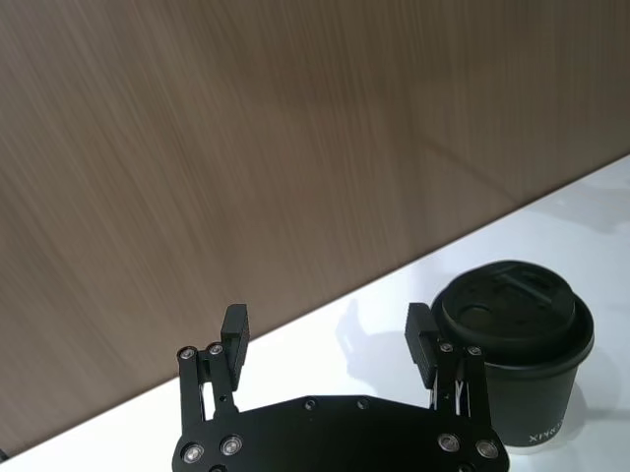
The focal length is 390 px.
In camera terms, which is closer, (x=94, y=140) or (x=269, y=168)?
(x=94, y=140)

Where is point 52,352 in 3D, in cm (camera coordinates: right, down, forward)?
(-22.1, 10.3, 32.2)

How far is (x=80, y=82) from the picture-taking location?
28.5 cm

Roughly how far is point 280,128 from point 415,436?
0.985ft

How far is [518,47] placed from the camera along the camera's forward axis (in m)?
0.454

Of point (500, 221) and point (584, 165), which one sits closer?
point (500, 221)

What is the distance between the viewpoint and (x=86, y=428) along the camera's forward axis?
13.34 inches

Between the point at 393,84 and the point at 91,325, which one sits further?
the point at 393,84

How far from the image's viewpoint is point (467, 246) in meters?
0.440

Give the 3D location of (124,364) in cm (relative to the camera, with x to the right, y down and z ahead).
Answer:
(-17.6, 12.3, 35.2)

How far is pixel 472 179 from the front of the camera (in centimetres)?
48.2

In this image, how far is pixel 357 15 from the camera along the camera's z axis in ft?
1.170

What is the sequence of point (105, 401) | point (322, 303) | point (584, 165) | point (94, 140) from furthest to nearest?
point (584, 165), point (322, 303), point (105, 401), point (94, 140)

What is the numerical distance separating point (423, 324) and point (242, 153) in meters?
0.244

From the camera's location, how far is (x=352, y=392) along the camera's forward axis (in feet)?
0.966

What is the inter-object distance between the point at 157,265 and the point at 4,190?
12.2cm

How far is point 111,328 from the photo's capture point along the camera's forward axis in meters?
0.338

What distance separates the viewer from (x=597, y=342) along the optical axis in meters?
0.274

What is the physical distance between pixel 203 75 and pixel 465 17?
0.933 feet

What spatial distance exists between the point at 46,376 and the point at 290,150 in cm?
28.8

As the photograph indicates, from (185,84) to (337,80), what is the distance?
139 mm

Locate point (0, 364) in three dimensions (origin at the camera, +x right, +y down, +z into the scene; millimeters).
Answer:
(-253, 108, 308)

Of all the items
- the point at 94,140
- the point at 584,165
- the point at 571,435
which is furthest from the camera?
the point at 584,165
